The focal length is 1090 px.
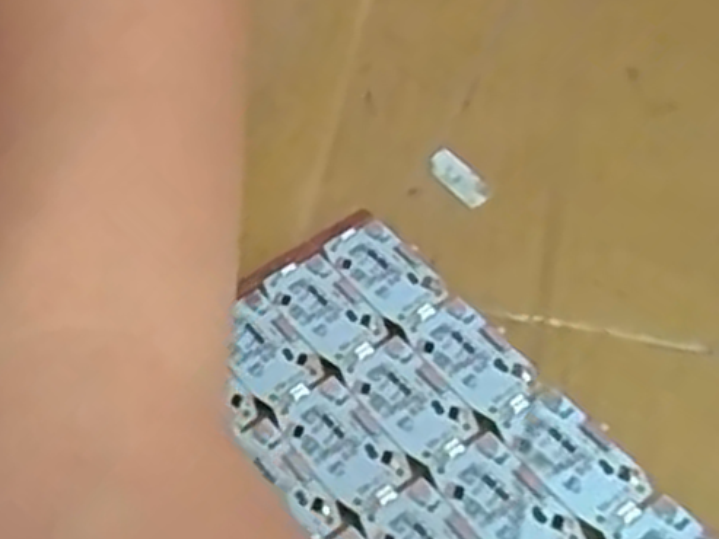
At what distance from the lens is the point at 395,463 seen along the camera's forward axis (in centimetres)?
23.8

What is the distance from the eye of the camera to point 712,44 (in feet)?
1.09

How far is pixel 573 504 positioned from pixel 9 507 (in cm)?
12.3

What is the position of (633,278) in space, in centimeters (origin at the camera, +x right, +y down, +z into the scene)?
(6.4, 0.1, 27.7)

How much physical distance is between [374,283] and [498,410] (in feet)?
0.14

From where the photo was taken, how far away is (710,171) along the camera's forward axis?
30.0cm

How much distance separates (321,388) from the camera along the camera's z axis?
248mm

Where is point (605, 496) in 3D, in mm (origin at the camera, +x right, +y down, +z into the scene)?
(47, 44, 234)

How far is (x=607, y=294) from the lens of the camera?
0.898ft

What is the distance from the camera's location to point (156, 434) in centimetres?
16.5

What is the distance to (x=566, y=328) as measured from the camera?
0.881 feet

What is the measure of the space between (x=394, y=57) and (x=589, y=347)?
4.42 inches

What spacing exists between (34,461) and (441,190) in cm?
16.1

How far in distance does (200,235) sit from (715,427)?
0.12 metres

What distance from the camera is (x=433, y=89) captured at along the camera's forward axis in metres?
0.32

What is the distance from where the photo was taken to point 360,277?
0.27 metres

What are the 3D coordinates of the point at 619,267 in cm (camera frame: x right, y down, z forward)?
(6.1, -0.2, 27.9)
